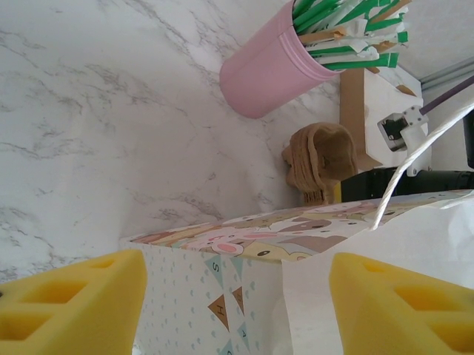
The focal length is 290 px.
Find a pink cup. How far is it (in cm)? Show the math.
Pixel: (272, 69)
Opposite edges: (251, 38), (291, 99)
Span in the image = √((291 − 251)² + (99 − 38)²) = 73 px
Actual span ≈ 9.5 cm
Depth = focal length × actual span / span in the image = 290 × 9.5 / 73 = 37.7 cm
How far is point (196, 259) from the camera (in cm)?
15.6
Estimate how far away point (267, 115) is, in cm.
47.9
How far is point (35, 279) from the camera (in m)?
0.070
